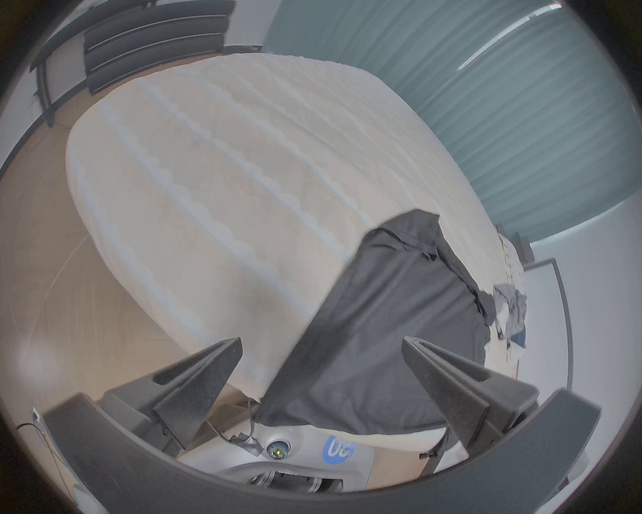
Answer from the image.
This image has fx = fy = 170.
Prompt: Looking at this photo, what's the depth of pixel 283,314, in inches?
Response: 6.0

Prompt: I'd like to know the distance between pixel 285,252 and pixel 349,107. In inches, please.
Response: 15.9

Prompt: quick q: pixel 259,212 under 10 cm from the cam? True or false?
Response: false

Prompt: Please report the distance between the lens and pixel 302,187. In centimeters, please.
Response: 20.0

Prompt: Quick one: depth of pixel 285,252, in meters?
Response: 0.170

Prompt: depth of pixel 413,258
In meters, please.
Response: 0.255

